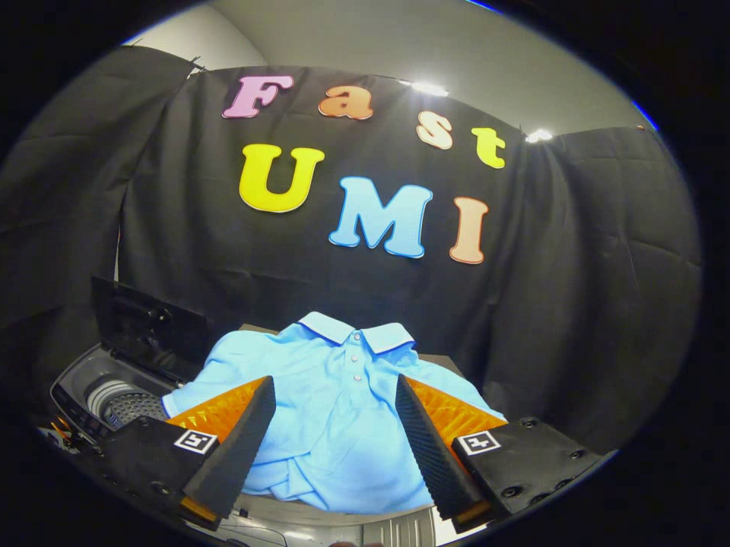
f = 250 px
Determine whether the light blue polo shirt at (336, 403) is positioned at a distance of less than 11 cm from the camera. no
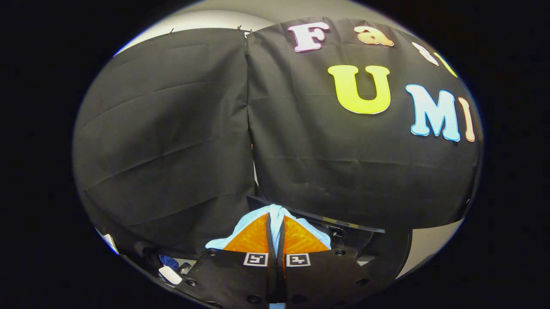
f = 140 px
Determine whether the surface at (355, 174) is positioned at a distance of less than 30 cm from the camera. no
